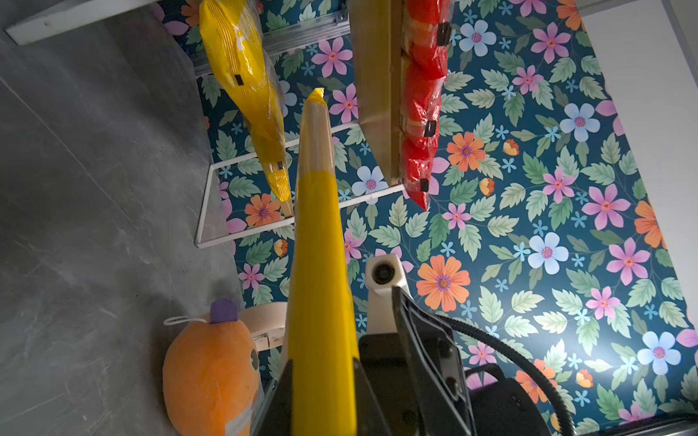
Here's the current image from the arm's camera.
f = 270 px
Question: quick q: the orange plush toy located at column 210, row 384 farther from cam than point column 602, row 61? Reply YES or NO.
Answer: NO

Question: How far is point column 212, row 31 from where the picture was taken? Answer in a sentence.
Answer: The scene depth at point column 212, row 31 is 19.2 cm.

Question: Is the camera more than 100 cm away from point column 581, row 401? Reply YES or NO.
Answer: NO

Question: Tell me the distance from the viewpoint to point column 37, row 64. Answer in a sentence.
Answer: The estimated depth of point column 37, row 64 from the camera is 21.4 cm.

